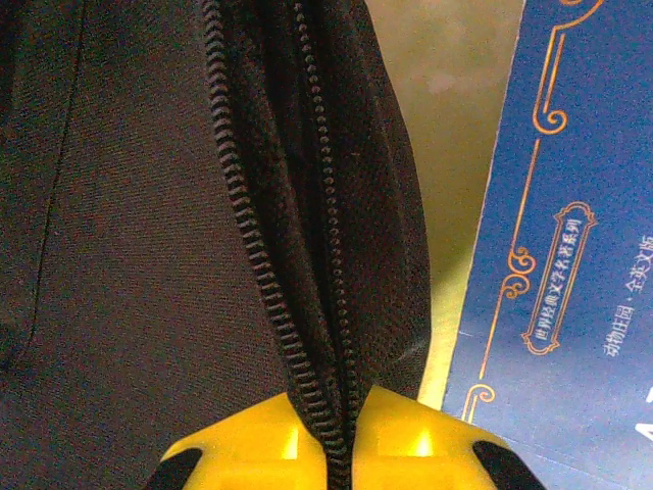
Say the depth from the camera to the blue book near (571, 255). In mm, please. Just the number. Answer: 93
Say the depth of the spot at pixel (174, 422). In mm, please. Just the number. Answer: 168
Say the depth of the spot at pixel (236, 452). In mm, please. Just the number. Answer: 63
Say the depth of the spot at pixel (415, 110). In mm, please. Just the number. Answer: 116
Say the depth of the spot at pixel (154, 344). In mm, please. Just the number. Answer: 168
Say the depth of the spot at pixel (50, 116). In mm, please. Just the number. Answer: 178
